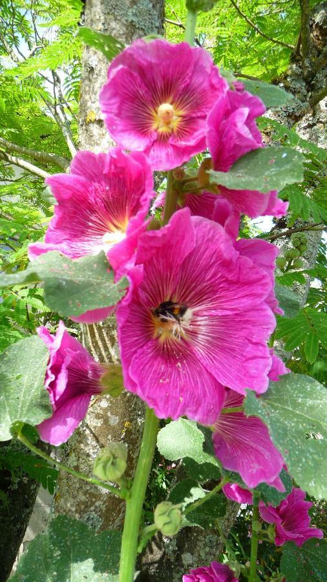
camera-to-green leaf at x=262, y=170 distance:
11.1 inches
lens-to-green stem at x=70, y=469 distance:
13.4 inches
the green seed pod at x=111, y=462 depth (from camera):
12.7 inches
the pink hollyhock flower at x=192, y=321 depth:
12.5 inches
camera range to the surface at x=278, y=400:
11.9 inches
range to the surface at x=160, y=117:
12.5 inches
